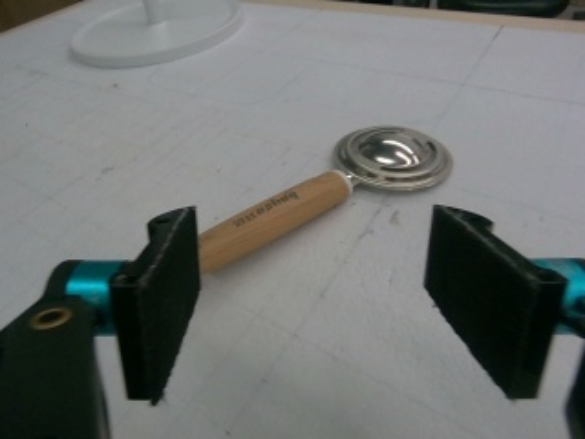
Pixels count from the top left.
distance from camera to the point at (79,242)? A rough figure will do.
229 millimeters

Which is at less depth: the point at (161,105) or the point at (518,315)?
the point at (518,315)

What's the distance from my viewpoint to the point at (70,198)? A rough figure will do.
258 millimeters

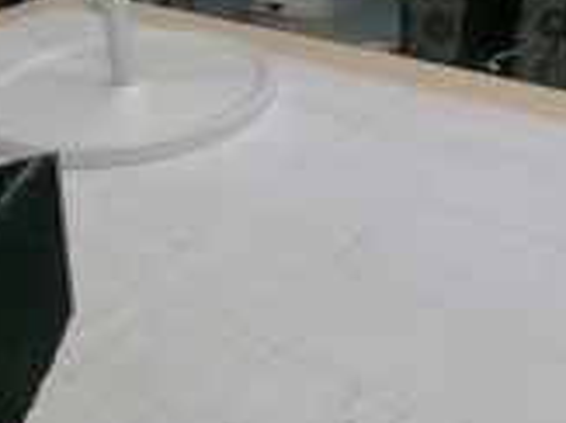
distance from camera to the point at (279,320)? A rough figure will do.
325 millimeters

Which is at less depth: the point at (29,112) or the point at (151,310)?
the point at (151,310)

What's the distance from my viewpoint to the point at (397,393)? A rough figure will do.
288 millimeters

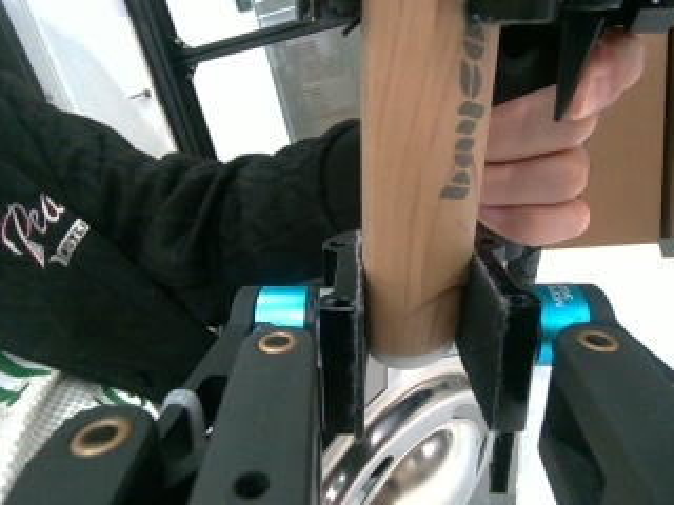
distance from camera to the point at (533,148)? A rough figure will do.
174 millimeters

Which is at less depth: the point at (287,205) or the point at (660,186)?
the point at (287,205)

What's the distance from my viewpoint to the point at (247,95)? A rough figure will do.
2238 millimeters

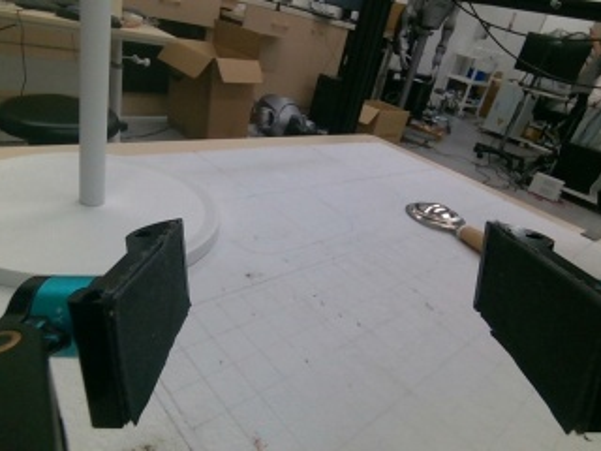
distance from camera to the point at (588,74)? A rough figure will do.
3353 millimeters

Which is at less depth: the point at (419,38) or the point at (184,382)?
the point at (184,382)

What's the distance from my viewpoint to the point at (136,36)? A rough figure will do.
1434 millimeters

